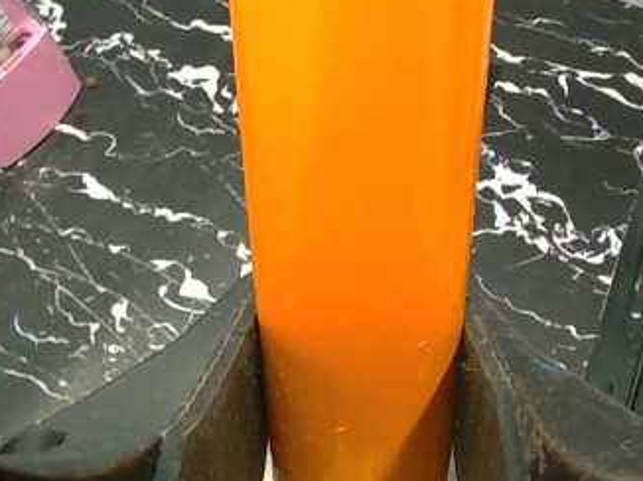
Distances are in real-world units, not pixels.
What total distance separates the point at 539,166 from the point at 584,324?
131 mm

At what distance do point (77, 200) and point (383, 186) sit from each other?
492mm

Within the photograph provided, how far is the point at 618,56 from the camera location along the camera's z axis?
0.642 m

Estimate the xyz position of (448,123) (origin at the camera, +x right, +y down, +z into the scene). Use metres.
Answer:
(0.016, -0.014, 0.093)

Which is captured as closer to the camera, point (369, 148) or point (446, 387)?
point (369, 148)

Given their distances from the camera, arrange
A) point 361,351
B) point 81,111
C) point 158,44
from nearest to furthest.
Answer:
point 361,351, point 81,111, point 158,44

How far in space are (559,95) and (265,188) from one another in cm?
56.5

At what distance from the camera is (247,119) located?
99mm

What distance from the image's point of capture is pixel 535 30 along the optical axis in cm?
65.5

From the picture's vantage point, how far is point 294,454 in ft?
0.414

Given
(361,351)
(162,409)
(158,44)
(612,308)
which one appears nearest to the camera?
(162,409)

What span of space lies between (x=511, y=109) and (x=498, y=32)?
0.087 meters

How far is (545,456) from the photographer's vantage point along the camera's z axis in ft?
0.238

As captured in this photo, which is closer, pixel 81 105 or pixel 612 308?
pixel 612 308

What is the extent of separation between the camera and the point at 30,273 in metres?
0.521

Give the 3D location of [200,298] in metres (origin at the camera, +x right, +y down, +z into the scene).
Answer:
(-0.078, 0.038, 0.514)

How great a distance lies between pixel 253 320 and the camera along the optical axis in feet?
0.400

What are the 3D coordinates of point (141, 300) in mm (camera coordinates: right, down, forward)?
(-116, 39, 513)

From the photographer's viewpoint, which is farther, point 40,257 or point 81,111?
point 81,111

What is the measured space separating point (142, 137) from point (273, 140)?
0.507m

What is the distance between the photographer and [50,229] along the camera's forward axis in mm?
539

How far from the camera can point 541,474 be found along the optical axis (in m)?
0.075

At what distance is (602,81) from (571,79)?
0.090ft
